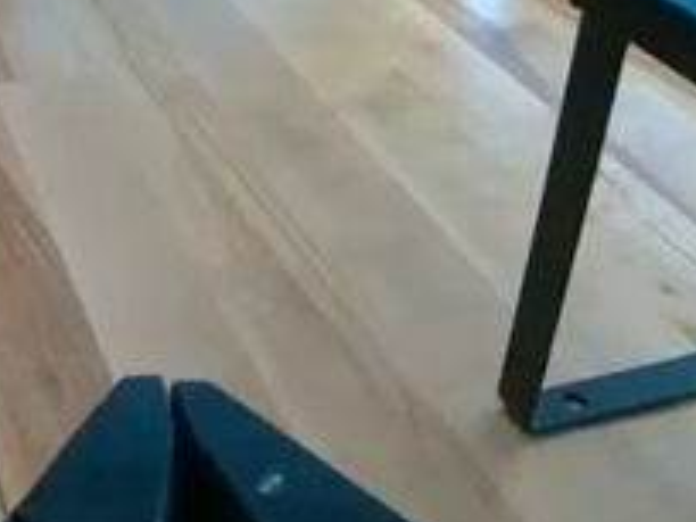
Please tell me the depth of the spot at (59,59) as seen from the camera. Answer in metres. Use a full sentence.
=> The range from the camera to the spot at (59,59) is 0.49 meters.
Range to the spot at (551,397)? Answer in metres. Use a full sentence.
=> Along the camera's viewing axis, the spot at (551,397) is 0.35 meters out.
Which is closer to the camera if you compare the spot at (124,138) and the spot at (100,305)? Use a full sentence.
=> From the camera's viewpoint, the closer of the spot at (124,138) and the spot at (100,305) is the spot at (100,305).
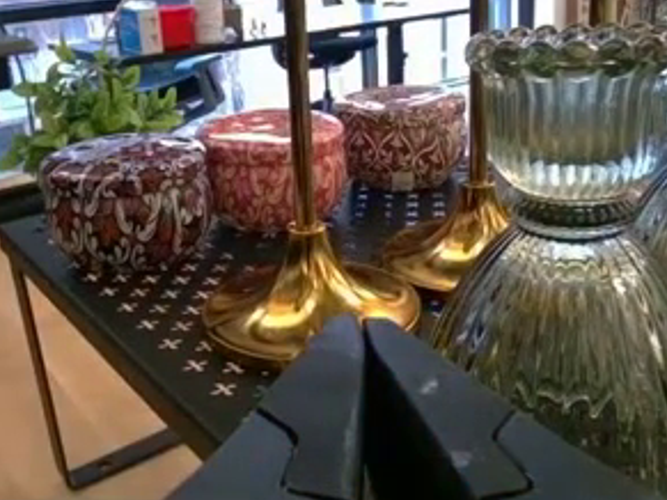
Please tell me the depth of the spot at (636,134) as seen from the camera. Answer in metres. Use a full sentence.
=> The range from the camera to the spot at (636,134) is 0.13 meters.
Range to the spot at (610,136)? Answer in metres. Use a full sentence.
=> Along the camera's viewing axis, the spot at (610,136) is 0.13 meters out.
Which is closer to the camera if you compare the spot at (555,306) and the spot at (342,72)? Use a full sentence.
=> From the camera's viewpoint, the closer of the spot at (555,306) and the spot at (342,72) is the spot at (555,306).
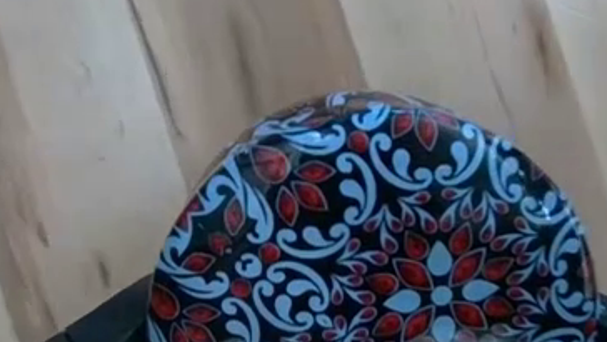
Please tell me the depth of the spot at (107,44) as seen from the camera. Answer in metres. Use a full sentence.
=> The range from the camera to the spot at (107,44) is 0.11 meters.
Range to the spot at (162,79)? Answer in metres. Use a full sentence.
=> Along the camera's viewing axis, the spot at (162,79) is 0.12 meters out.
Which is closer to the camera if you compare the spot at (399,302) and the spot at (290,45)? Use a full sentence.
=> From the camera's viewpoint, the closer of the spot at (399,302) and the spot at (290,45) is the spot at (399,302).
